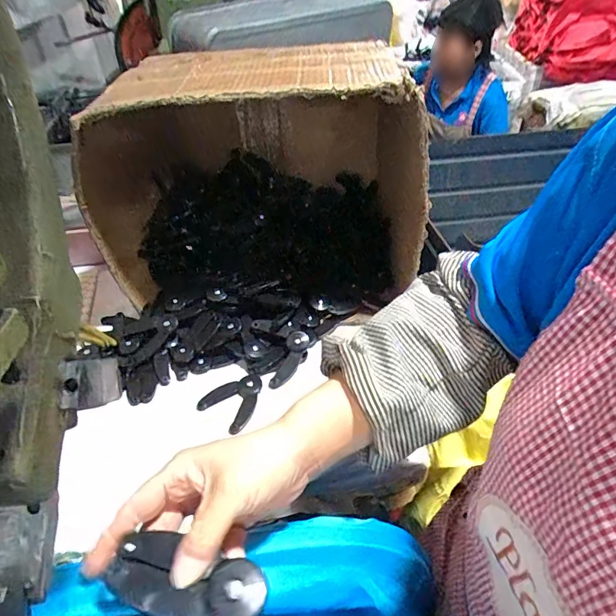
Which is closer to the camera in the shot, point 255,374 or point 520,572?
point 520,572

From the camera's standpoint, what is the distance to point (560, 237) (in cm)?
26.6

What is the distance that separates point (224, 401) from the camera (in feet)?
2.049

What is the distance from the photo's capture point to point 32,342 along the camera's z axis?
6.90 inches

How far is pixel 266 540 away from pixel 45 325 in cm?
22.0

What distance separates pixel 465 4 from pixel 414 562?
1827 millimetres

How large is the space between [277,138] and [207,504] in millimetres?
699

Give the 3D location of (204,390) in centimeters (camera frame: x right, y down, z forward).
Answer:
(-15.0, 11.9, 64.9)

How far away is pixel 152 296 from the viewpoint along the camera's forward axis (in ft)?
2.322

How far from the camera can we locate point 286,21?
2.758ft

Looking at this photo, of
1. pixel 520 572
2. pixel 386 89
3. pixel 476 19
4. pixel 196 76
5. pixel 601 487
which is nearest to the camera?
pixel 601 487

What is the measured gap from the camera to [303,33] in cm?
88.0

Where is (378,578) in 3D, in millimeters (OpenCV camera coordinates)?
(57, 217, 359)

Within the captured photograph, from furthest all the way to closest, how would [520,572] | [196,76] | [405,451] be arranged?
[196,76], [405,451], [520,572]

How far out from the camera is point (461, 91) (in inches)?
66.92

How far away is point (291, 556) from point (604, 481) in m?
0.215

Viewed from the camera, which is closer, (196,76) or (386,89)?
(386,89)

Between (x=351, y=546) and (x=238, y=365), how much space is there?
1.185 feet

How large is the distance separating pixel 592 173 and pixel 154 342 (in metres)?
0.589

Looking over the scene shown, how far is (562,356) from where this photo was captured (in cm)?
23.5

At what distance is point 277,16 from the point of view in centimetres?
84.1

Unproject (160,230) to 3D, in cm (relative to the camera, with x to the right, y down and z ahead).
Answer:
(-24.0, -12.6, 72.8)

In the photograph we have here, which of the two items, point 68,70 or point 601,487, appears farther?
point 68,70
